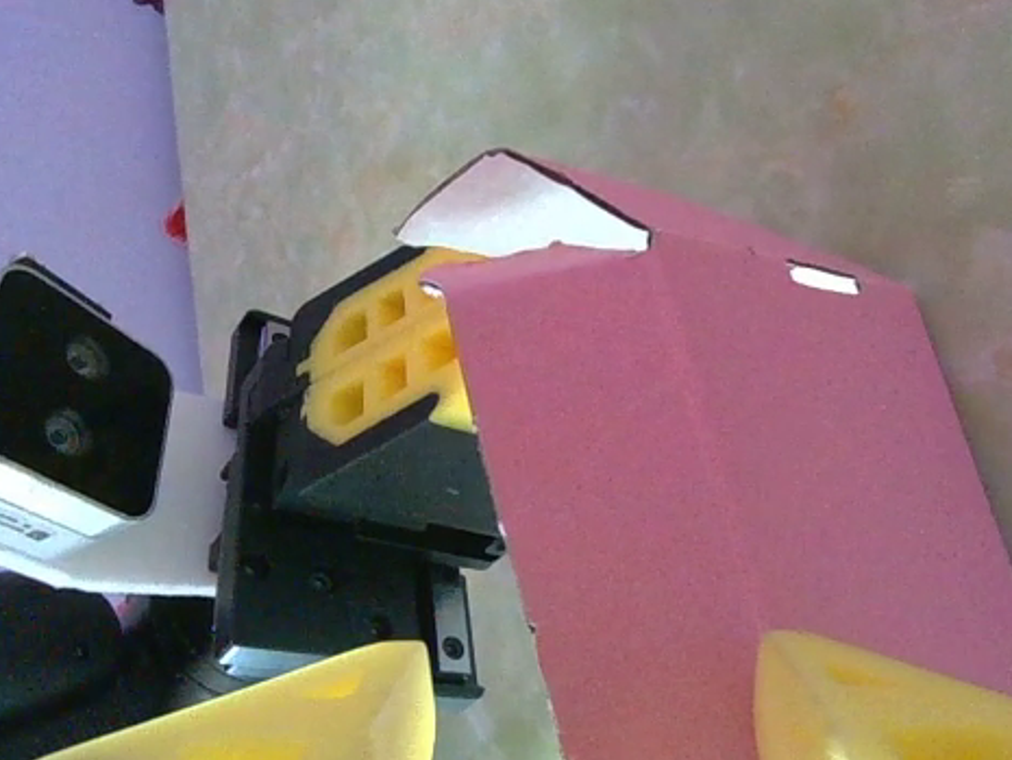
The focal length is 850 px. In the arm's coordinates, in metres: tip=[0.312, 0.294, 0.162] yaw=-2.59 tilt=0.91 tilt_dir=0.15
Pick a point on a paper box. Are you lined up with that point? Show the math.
Paper box: pixel (638, 445)
Going straight down, the gripper lands at: (632, 658)
Error right in the image ≈ -0.011 m
Error up in the image ≈ 0.021 m
Image right, in the arm's axes = (cos(yaw), sin(yaw)) = (cos(-2.59), sin(-2.59)) = (-0.852, -0.524)
Image up, in the arm's axes = (-sin(yaw), cos(yaw)) = (0.524, -0.852)
Move = error right × image right + error up × image up = -0.011 × (-0.852, -0.524) + 0.021 × (0.524, -0.852) = (0.020, -0.012) m
Goal = tip + move = (0.312, 0.294) + (0.020, -0.012) = (0.332, 0.282) m
Length of the move = √(0.020² + (-0.012)²) = 0.023 m
Lined up (within 0.02 m)? 0.023 ≥ 0.02, so no
